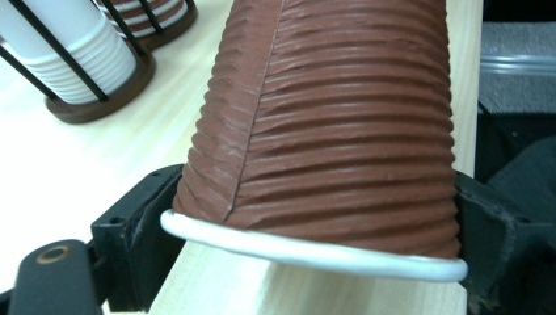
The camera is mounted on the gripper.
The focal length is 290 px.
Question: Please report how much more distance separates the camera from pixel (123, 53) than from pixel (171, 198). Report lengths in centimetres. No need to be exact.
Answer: Depth difference is 18 cm.

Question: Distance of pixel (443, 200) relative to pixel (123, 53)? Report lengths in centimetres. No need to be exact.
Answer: Roughly 28 cm.

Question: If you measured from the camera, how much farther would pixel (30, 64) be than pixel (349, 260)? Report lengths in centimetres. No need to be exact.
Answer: It's 17 cm deeper.

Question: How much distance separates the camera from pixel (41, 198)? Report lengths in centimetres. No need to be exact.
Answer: The camera is 21 cm from pixel (41, 198).

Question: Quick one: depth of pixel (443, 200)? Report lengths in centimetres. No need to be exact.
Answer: It's about 6 cm away.

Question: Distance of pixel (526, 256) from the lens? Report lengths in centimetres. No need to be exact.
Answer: Estimated at 6 cm.

